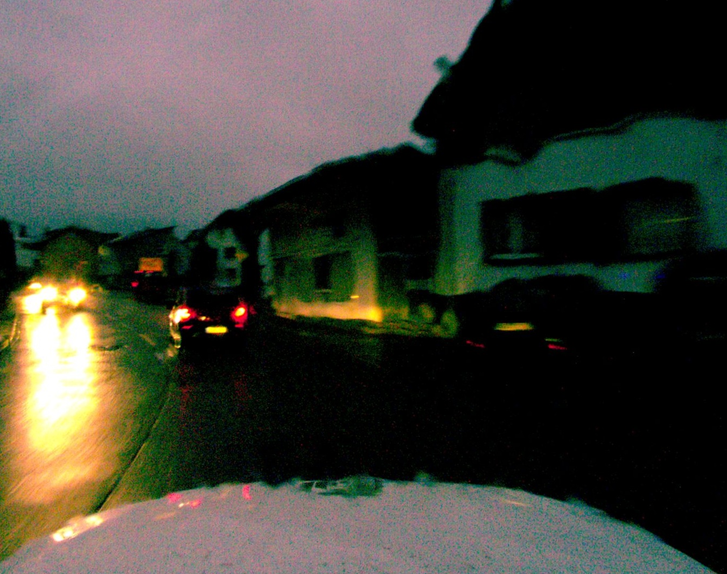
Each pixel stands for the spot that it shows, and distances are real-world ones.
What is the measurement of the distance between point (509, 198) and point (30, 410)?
10.4 metres

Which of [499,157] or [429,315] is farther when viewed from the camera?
[429,315]

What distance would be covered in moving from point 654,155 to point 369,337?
8.40 metres

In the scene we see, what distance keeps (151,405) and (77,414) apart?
0.88 metres

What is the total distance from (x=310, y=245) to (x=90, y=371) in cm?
1189

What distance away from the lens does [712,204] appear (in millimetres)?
10065

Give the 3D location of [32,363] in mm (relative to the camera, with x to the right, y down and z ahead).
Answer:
(-6736, 1525, 10212)

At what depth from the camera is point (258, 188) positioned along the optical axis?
2525cm

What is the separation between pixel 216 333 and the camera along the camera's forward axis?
11760 mm

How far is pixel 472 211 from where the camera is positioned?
13.1 meters

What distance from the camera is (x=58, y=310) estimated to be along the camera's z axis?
2441 centimetres

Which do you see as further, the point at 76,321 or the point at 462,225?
the point at 76,321

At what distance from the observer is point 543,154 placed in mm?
12027

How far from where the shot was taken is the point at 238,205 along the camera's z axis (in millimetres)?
25142

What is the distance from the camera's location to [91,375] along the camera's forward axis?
861 cm

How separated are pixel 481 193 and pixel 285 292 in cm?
1167

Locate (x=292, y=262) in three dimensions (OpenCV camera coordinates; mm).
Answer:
(-3064, -1014, 21846)

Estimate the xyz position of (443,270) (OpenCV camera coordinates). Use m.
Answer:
(2.02, -0.44, 13.59)

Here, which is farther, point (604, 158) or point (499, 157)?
point (499, 157)

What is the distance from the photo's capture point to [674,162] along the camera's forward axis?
10477 mm

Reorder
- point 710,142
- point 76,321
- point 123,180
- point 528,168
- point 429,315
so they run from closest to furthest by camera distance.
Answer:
point 710,142 → point 528,168 → point 429,315 → point 76,321 → point 123,180

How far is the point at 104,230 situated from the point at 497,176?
129 ft

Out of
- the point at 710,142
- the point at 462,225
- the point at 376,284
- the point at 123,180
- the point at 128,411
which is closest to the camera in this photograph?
the point at 128,411
